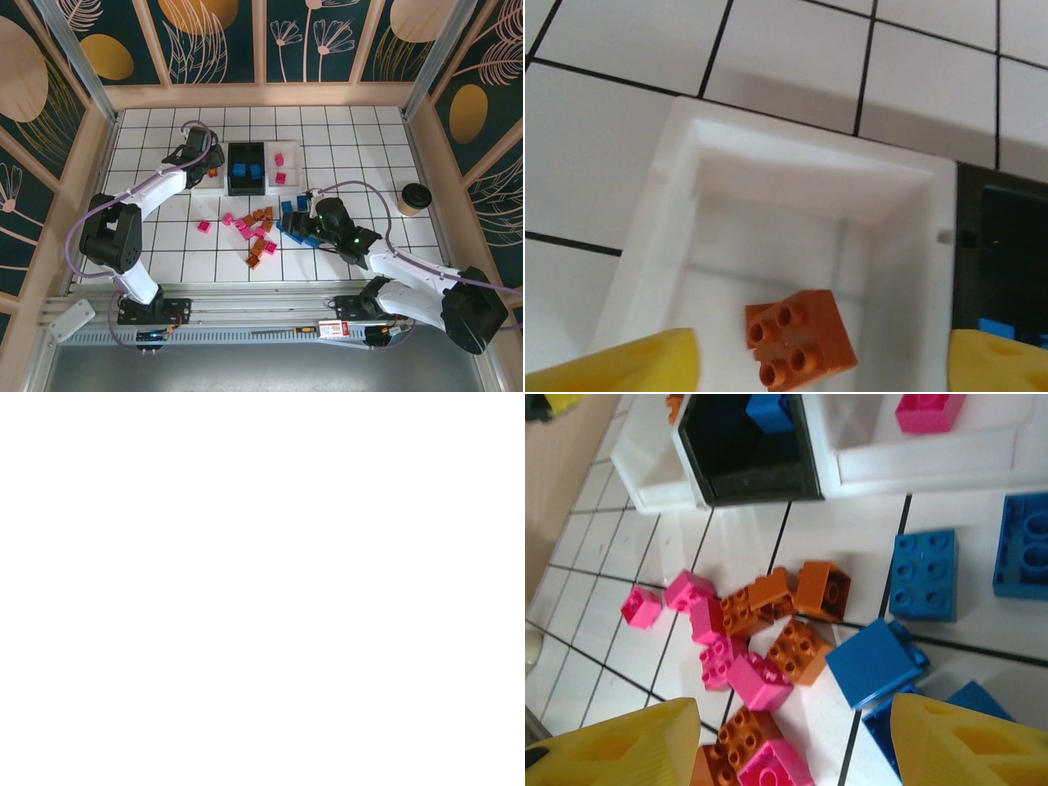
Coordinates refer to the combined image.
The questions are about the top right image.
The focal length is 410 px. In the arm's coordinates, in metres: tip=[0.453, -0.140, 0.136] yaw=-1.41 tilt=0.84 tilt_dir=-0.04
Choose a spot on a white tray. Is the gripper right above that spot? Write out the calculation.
White tray: at (799, 172)
Where the gripper would land: (776, 351)
Gap right in the image ~ 0.005 m
Gap up in the image ~ 0.076 m
Image right, in the arm's axes = (cos(yaw), sin(yaw)) = (cos(-1.41), sin(-1.41)) = (0.160, -0.987)
Image up, in the arm's axes = (-sin(yaw), cos(yaw)) = (0.987, 0.160)
Move = gap right * image right + gap up * image up = 0.005 * (0.160, -0.987) + 0.076 * (0.987, 0.160) = (0.076, 0.007) m
New position = tip + move = (0.453, -0.140) + (0.076, 0.007) = (0.529, -0.133) m
Length of the move = sqrt(0.076**2 + 0.007**2) = 0.076 m
Lined up (within 0.02 m)? 0.076 >= 0.02, so no
